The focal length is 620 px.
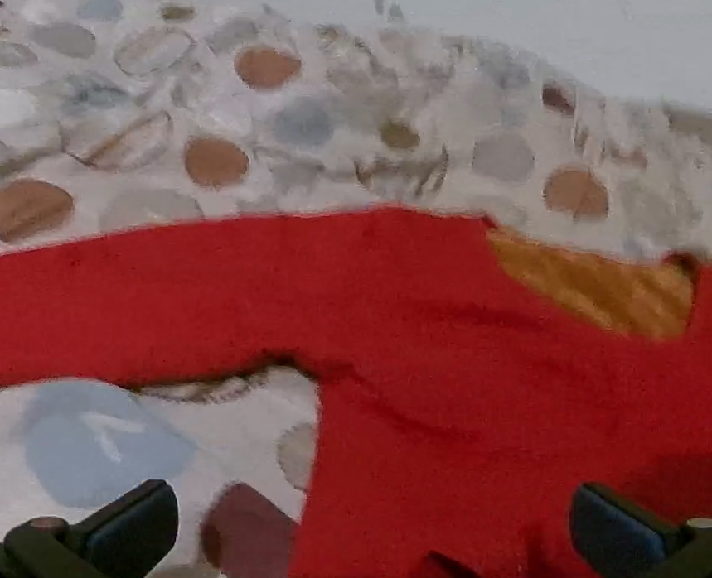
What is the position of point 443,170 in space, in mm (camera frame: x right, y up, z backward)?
(73, 101, -512)

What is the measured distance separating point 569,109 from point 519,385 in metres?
0.421

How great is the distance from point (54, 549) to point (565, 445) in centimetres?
23.0

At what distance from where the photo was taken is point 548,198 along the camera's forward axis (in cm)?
49.3

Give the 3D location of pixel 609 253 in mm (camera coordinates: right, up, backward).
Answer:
(195, 30, -448)

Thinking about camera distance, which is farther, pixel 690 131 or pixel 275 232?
pixel 690 131

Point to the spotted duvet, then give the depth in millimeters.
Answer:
(78, 120), 425 millimeters

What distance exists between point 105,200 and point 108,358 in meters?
0.163

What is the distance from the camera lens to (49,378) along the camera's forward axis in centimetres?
24.0

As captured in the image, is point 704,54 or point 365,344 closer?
point 365,344

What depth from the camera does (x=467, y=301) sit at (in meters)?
0.349

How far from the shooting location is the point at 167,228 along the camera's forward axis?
1.217ft

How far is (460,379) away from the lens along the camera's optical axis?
290 mm

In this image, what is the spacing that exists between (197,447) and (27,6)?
0.597 m

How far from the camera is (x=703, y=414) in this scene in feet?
0.969

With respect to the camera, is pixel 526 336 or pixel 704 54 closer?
pixel 526 336

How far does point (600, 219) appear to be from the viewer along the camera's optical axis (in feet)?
1.576

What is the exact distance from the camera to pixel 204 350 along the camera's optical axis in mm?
286
